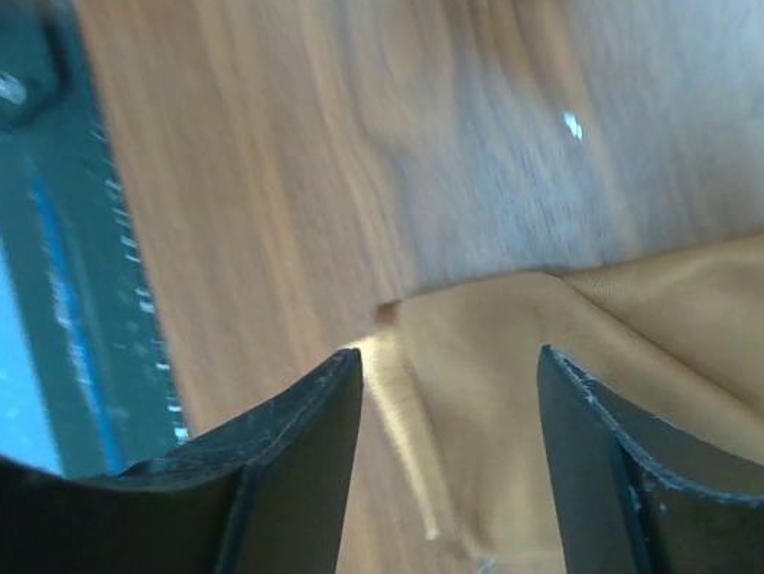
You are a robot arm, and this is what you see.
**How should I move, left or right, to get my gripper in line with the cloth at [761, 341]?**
Right

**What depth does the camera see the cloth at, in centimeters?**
16.9 centimeters

